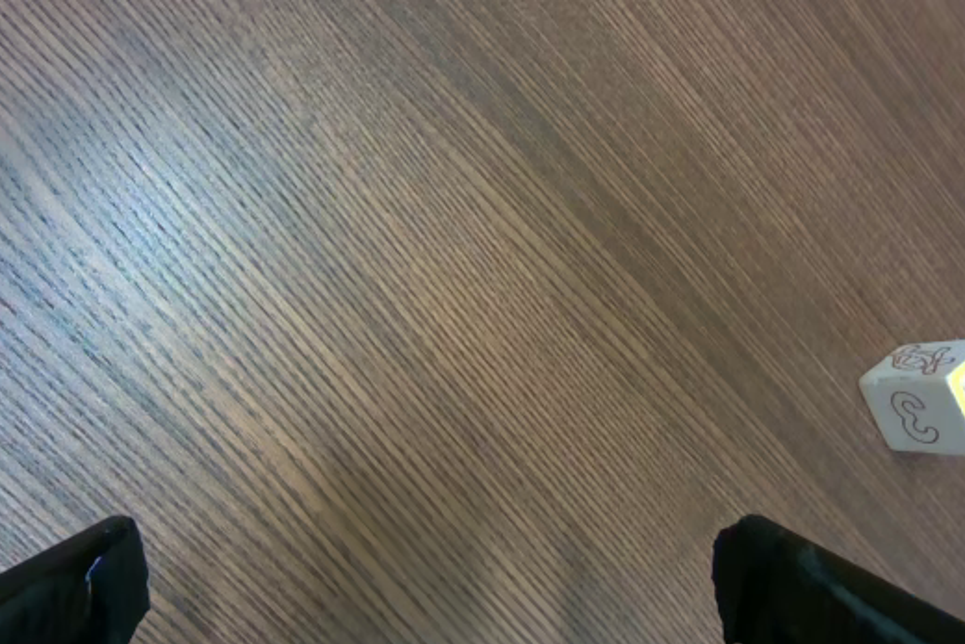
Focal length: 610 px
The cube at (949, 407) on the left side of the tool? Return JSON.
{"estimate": false}

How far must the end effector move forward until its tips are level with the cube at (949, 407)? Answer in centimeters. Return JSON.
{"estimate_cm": 9.5}

